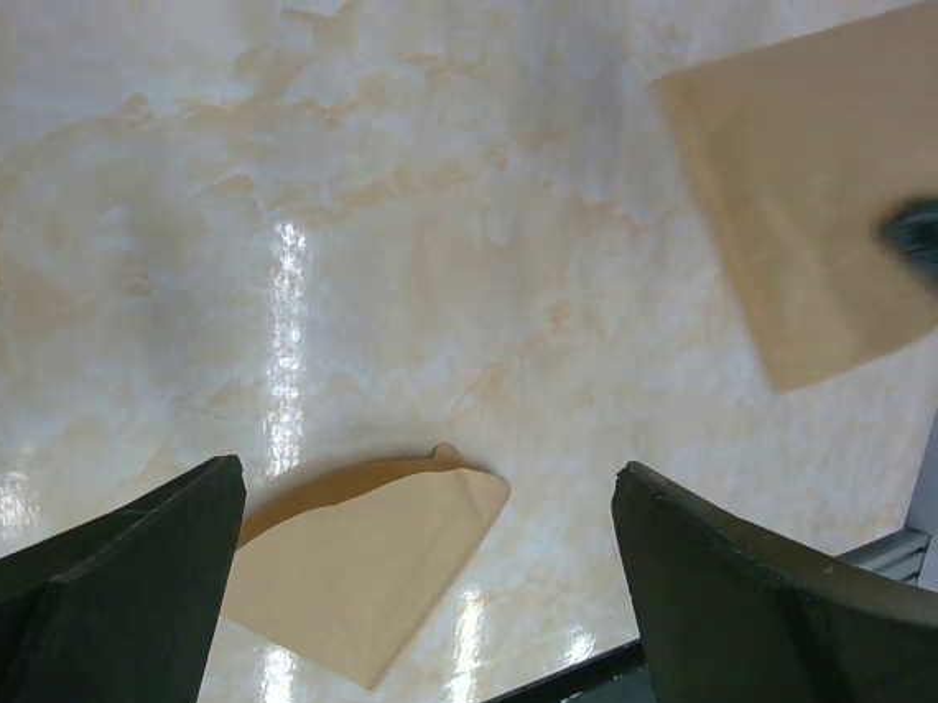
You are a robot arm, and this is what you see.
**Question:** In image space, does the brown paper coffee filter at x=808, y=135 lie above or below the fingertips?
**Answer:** Above

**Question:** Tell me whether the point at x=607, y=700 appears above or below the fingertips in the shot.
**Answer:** Below

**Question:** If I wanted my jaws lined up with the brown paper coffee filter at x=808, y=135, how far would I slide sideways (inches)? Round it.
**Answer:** Right by 4 in

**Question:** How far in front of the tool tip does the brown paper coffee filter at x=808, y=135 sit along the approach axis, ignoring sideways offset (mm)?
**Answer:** About 99 mm

